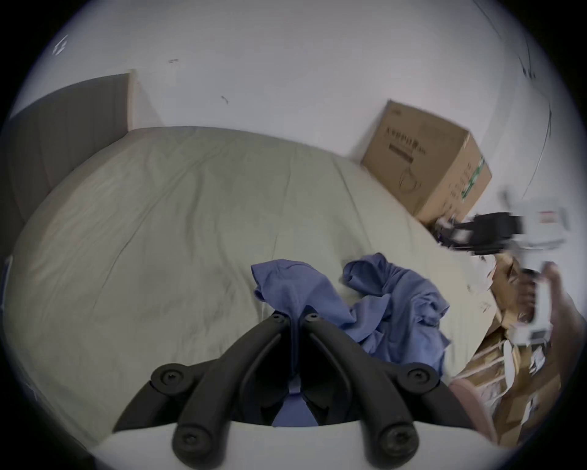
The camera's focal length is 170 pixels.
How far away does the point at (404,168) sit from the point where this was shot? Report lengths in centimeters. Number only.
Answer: 74.2
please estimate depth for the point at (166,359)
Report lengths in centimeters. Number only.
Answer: 13.1
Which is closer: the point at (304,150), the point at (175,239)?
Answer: point at (175,239)
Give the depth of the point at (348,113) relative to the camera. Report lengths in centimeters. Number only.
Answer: 85.2
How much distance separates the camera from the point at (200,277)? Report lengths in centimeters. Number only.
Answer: 22.3
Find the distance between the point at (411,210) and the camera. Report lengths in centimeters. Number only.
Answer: 70.0
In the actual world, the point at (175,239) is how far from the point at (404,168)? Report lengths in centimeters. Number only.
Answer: 98.5
